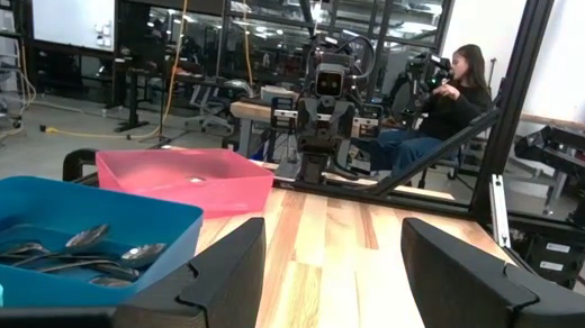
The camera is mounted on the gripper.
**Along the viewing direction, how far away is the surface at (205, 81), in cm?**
380.6

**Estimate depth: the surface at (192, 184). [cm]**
55.2

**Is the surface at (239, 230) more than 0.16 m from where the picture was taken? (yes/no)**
No.

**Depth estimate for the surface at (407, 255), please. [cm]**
9.9

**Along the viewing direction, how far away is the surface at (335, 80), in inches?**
23.5

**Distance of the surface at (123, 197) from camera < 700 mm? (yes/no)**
Yes.

